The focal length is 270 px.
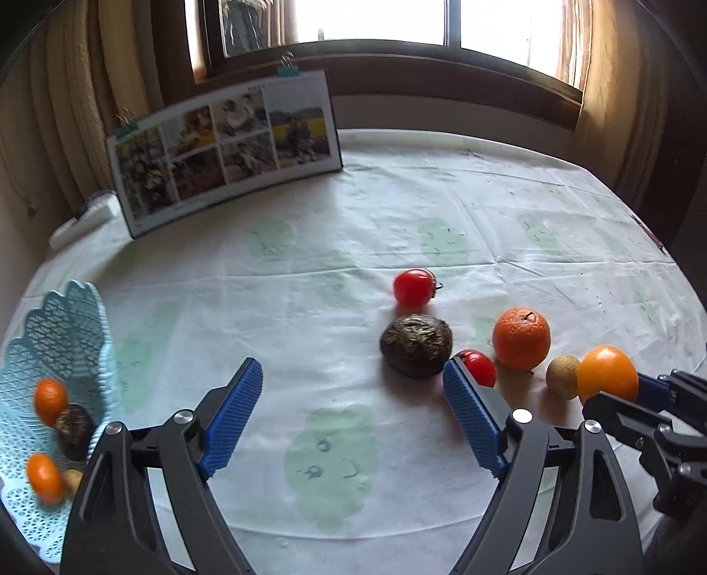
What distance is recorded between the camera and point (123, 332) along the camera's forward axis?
167 millimetres

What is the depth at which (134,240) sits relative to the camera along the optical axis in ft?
0.84

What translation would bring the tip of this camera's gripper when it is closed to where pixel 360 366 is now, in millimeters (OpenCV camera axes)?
(6, 9, 21)

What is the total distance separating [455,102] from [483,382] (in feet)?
2.40

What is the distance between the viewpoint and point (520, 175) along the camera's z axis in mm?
339

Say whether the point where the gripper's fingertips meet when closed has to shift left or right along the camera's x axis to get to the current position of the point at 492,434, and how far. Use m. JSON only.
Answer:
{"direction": "right", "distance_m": 0.043}

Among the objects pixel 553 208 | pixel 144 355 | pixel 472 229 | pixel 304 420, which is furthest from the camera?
pixel 553 208

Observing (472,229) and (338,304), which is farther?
(472,229)

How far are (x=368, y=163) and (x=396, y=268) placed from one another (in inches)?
8.08

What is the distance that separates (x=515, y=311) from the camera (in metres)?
0.14

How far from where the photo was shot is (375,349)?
0.16 meters

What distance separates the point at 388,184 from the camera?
0.30 m

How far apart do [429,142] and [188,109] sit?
0.36 m

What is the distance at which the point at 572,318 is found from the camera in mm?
163

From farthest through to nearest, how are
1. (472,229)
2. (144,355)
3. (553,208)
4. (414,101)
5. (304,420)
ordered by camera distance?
(414,101), (553,208), (472,229), (144,355), (304,420)

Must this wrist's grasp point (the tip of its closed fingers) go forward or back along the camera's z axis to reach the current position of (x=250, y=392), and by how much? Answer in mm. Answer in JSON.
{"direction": "back", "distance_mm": 29}

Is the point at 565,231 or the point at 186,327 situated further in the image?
the point at 565,231

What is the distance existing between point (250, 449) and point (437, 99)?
0.78 meters

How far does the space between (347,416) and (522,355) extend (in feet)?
0.33

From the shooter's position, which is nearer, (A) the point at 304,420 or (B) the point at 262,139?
(A) the point at 304,420

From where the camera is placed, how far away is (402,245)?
8.80 inches

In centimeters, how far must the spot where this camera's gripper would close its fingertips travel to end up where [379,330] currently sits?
4.3

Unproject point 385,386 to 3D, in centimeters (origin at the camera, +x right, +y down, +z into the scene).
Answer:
(1.9, 5.3, 14.3)

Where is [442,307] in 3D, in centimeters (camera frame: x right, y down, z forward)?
(6.3, 1.1, 17.9)

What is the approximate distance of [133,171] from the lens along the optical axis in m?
0.23

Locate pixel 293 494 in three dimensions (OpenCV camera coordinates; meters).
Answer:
(-0.028, 0.099, 0.103)

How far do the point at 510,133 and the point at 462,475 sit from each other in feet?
2.79
